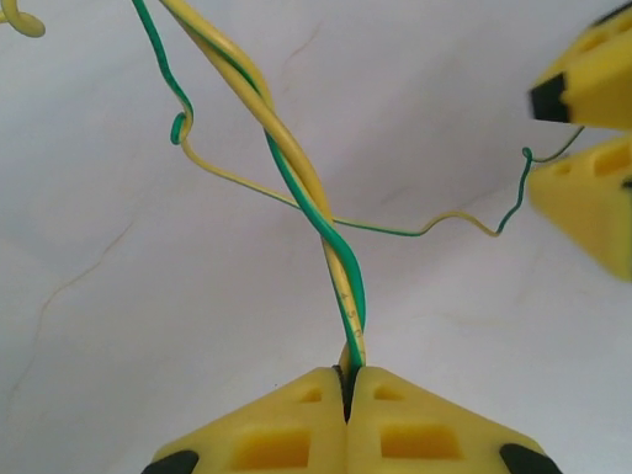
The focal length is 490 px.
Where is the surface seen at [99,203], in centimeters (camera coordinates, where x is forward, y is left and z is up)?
(33.6, 14.7, 2.3)

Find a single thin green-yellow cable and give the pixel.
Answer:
(455, 214)

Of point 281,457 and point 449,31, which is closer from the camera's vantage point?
point 281,457

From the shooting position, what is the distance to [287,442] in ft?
0.24

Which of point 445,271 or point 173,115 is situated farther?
point 173,115

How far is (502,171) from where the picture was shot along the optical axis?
0.33 metres

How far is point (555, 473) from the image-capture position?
59 millimetres

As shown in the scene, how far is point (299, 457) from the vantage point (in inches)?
2.89

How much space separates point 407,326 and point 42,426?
212 millimetres

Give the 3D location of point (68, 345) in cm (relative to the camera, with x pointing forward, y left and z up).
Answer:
(29.6, 14.6, -6.4)

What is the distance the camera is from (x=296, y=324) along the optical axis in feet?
0.97

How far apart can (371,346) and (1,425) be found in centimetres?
20.9

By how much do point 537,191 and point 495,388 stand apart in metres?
0.17

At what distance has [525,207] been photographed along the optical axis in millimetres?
321

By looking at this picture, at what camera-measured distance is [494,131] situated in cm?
34.9

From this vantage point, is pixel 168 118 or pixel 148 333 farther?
pixel 168 118

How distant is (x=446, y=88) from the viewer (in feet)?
1.21

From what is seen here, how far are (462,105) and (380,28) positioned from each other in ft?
0.33
